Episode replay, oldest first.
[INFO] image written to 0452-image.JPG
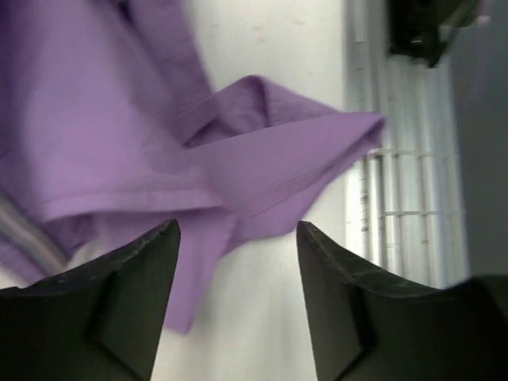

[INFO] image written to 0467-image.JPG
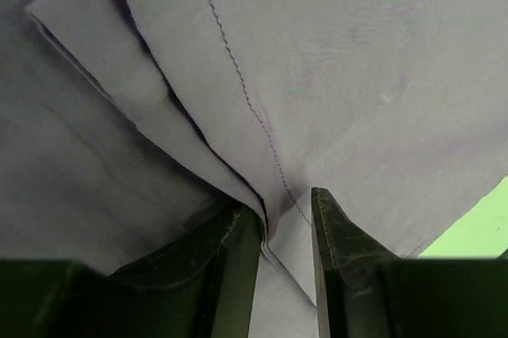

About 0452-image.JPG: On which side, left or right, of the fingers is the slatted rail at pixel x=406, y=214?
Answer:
Right.
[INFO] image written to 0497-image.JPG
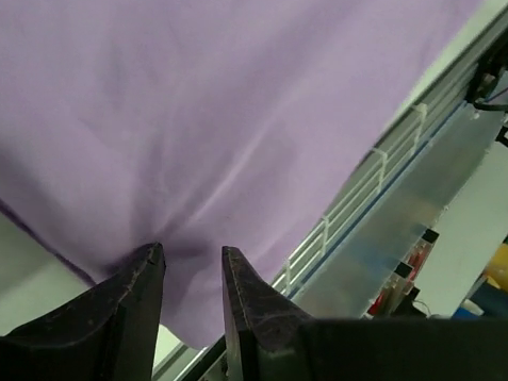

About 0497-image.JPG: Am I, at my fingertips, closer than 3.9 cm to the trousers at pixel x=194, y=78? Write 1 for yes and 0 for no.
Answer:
0
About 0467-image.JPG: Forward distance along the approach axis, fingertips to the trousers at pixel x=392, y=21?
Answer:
5.0 cm.
